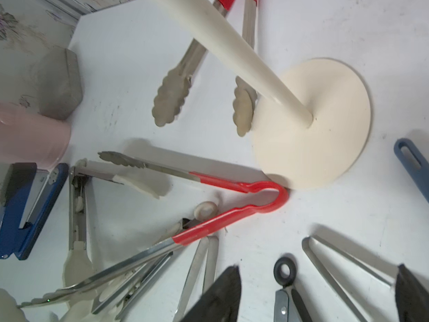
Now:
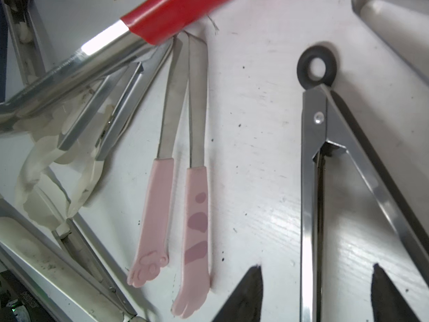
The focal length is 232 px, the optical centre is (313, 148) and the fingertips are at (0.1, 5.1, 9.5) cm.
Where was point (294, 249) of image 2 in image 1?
out of view
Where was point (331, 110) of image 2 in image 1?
[291, 305]
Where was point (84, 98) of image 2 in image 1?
[126, 275]
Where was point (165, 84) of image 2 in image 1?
[187, 266]
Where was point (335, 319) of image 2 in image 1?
out of view
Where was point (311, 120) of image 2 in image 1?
[279, 311]
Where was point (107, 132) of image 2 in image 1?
[132, 296]
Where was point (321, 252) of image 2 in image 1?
out of view
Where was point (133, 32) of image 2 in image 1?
[176, 242]
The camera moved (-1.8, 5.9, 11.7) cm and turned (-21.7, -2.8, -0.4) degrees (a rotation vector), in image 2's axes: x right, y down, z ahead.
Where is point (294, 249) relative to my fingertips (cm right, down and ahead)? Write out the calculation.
Same point in image 1: out of view, so can't triangulate
Depth: about 14.5 cm
Right of the camera: about -1.2 cm
Down from the camera: about 5.9 cm
Offset = (right, down, depth) - fingertips = (-1.2, 5.9, 14.5) - (0.1, 5.1, 9.5) = (-1.3, 0.8, 5.0) cm
Between the fingers? no
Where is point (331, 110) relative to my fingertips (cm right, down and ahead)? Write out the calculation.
Same point in image 1: (291, 305)
Lens distortion: small, but non-square pixels can throw off triangulation
Depth: about 11.0 cm
Right of the camera = (x - centre x) * depth / focal length = (331 - 313) * 11.0 / 232 = 0.9 cm
Down from the camera = (y - centre y) * depth / focal length = (110 - 148) * 11.0 / 232 = -1.8 cm
Offset = (right, down, depth) - fingertips = (0.9, -1.8, 11.0) - (0.1, 5.1, 9.5) = (0.8, -6.9, 1.5) cm
Between the fingers? no
